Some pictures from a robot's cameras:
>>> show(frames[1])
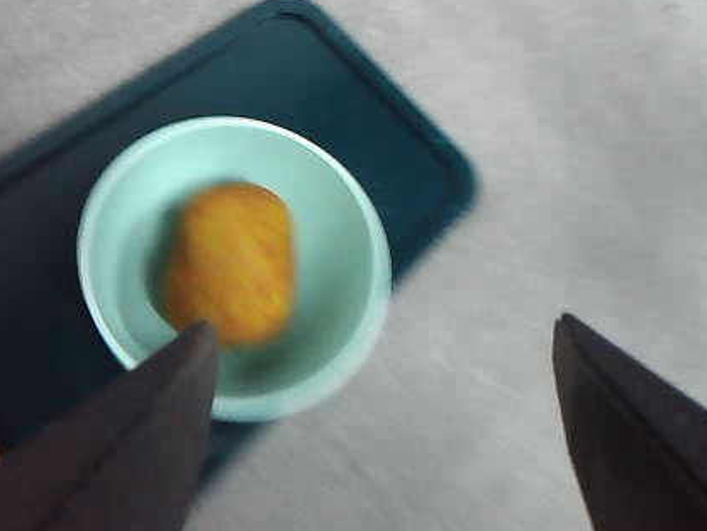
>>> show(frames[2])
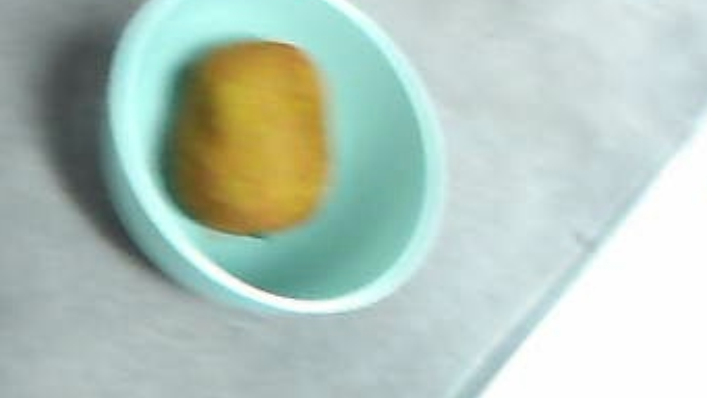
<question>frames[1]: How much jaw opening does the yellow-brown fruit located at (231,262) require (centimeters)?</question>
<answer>5.5 centimetres</answer>
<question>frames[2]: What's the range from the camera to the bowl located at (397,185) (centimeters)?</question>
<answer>33.6 centimetres</answer>
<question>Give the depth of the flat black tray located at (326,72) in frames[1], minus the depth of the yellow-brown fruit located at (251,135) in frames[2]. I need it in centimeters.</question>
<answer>11.9 centimetres</answer>
